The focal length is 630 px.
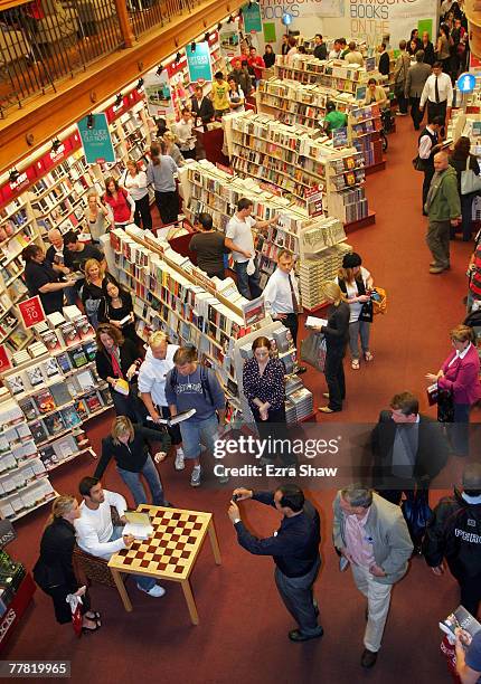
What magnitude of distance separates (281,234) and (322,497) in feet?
13.3

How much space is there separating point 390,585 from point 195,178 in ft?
26.4

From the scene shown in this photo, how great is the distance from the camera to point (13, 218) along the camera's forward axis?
9.52m

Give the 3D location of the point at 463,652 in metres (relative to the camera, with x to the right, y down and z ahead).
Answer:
(1.23, 1.71, 3.48)

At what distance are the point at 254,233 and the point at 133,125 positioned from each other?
5.02 metres

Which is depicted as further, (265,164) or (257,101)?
(257,101)

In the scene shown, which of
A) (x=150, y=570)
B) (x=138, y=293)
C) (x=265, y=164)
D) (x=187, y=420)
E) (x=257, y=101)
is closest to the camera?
(x=150, y=570)

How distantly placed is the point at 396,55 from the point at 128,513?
16.4 metres

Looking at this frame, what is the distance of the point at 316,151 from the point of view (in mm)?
10430

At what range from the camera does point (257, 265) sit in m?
9.27

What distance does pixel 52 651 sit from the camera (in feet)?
16.7

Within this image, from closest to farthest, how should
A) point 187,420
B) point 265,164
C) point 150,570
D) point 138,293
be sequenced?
point 150,570 → point 187,420 → point 138,293 → point 265,164

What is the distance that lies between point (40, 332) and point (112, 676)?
344 centimetres

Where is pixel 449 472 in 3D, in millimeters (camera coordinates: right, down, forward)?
(1964, 1227, 5961)

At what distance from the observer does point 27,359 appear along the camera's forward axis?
255 inches

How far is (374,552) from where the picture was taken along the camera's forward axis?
13.1ft

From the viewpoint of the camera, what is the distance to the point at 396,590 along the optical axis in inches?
200

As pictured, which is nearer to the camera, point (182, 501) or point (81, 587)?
point (81, 587)

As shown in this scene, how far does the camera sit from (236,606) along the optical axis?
5.19m

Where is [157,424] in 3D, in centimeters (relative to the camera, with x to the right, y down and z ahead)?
(-83, 82, 634)

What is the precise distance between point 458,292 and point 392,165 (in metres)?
5.25

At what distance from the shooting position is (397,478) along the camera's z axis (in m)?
4.80

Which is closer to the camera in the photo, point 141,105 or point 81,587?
point 81,587
